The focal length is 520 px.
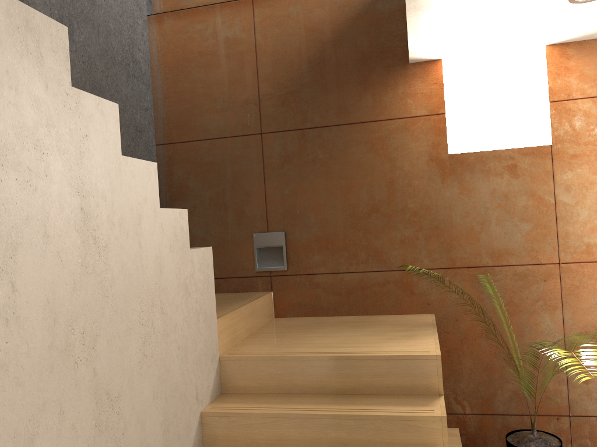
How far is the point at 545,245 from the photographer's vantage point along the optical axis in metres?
3.12

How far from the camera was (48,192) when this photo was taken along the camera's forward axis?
56.5 inches

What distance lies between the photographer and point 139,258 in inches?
73.7

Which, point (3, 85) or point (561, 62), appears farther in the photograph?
point (561, 62)

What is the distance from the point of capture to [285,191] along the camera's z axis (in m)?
3.48

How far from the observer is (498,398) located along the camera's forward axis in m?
3.19

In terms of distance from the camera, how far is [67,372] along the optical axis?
146cm

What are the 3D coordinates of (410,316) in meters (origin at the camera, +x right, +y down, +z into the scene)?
(0.70, 0.58, 3.24)

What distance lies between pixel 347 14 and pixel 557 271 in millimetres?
2083

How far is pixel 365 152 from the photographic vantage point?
3355mm

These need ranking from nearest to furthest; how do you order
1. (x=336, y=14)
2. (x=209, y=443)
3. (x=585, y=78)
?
1. (x=209, y=443)
2. (x=585, y=78)
3. (x=336, y=14)

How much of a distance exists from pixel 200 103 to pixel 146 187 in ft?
5.91

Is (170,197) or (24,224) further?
(170,197)

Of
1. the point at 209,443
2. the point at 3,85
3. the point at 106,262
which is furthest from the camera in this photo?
the point at 209,443

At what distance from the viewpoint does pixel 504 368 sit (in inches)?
125

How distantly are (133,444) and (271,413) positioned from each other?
2.10ft

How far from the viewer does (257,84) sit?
138 inches

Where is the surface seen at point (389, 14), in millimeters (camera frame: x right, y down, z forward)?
(584, -1339, 3311)

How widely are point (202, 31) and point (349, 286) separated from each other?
203 cm

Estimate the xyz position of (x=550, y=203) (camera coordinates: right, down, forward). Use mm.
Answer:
(1512, -121, 3108)

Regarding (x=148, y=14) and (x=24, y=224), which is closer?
(x=24, y=224)

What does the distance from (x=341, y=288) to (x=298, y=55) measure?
5.18 feet

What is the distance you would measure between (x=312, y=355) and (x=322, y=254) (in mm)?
1090
